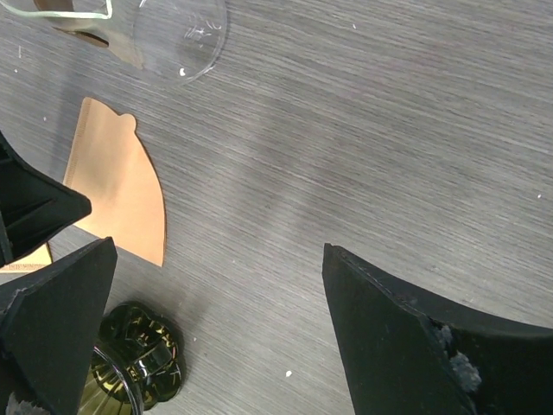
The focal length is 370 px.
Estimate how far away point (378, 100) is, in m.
0.24
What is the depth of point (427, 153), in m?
0.24
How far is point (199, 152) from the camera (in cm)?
29.4
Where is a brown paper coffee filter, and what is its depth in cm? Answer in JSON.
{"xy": [111, 173], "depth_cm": 32.4}
